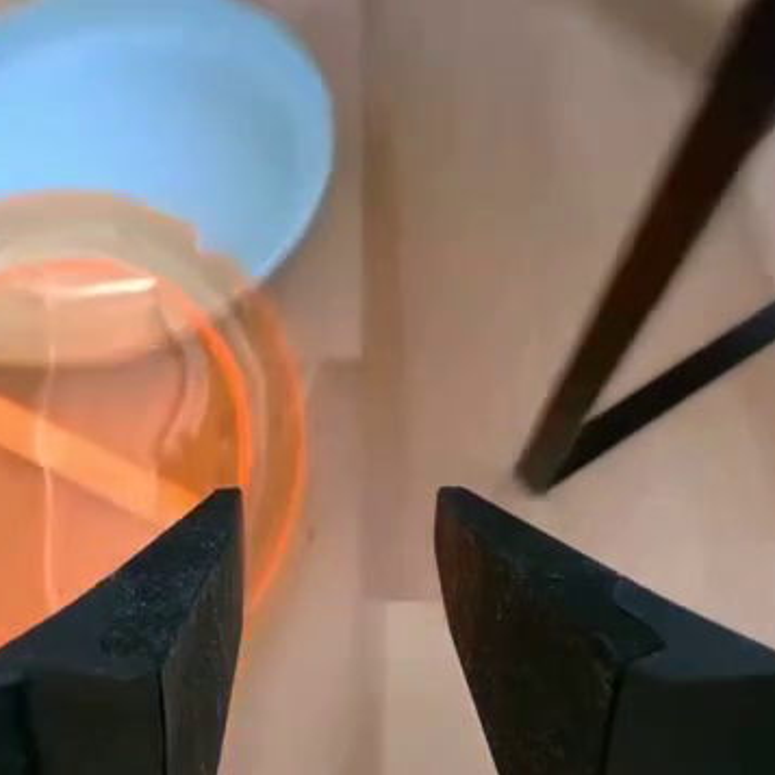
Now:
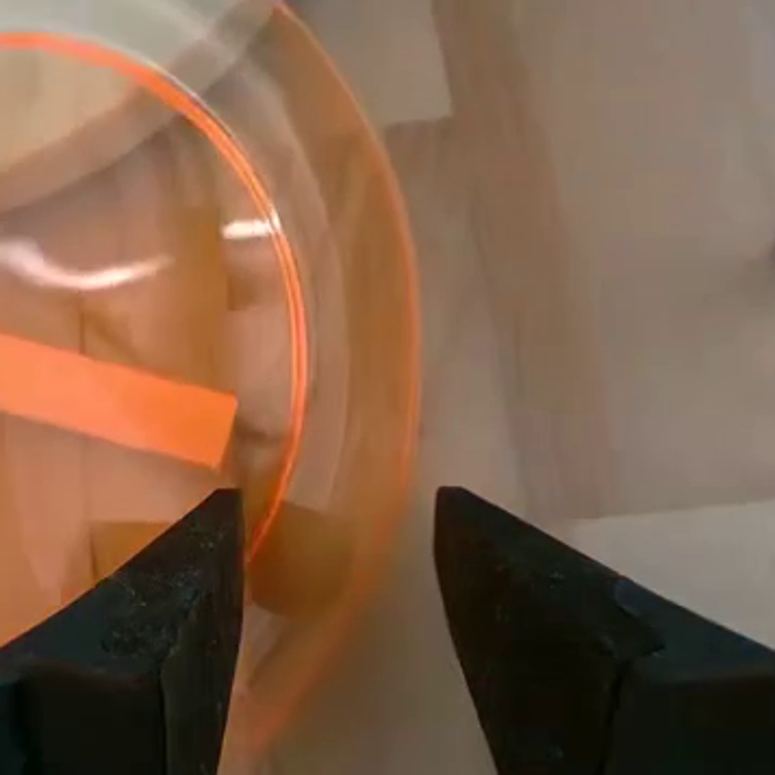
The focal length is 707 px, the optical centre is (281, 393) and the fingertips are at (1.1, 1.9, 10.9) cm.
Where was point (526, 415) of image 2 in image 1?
[368, 536]
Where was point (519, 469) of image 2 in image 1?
[361, 566]
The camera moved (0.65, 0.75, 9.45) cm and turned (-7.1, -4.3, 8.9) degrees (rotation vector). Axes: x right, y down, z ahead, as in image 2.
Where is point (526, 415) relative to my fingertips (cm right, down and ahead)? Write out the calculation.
Match in image 1: (368, 536)
Lens distortion: small
Corrected for the turn = (368, 536) rotated by (7.1, 4.3, -8.9) degrees = (435, 429)
Disparity in x = 435 - 526 = -91 px
Pixels from centre = 435 - 281 = 154 px
Depth = (focal length * move right - pixels from centre * move ahead) / disparity = (707 * 0.65 - 154 * 9.45) / (-91) = (459.55 - 1455.3) / (-91) = -995.75 / (-91) = 10.9 cm
Right of the camera = (x - centre x) * depth / focal length = (526 - 281) * 10.9 / 707 = 3.8 cm
Down from the camera = (y - centre y) * depth / focal length = (415 - 393) * 10.9 / 707 = 0.3 cm
Offset = (right, down, depth) - fingertips = (3.8, 0.3, 10.9) - (1.1, 1.9, 10.9) = (2.7, -1.6, 0.0) cm
Is that point where the fingertips would close? maybe
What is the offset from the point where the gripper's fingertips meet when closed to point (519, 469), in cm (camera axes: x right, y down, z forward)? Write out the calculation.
Match in image 1: (361, 566)
Lens distortion: small
Corrected for the turn = (361, 566) rotated by (7.1, 4.3, -8.9) degrees = (432, 459)
Disparity in x = 432 - 519 = -87 px
Pixels from centre = 432 - 281 = 151 px
Depth = (focal length * move right - pixels from centre * move ahead) / disparity = (707 * 0.65 - 151 * 9.45) / (-87) = (459.55 - 1426.95) / (-87) = -967.4 / (-87) = 11.1 cm
Right of the camera = (x - centre x) * depth / focal length = (519 - 281) * 11.1 / 707 = 3.7 cm
Down from the camera = (y - centre y) * depth / focal length = (469 - 393) * 11.1 / 707 = 1.2 cm
Offset = (right, down, depth) - fingertips = (3.7, 1.2, 11.1) - (1.1, 1.9, 10.9) = (2.6, -0.7, 0.2) cm
Is that point where the fingertips would close? maybe
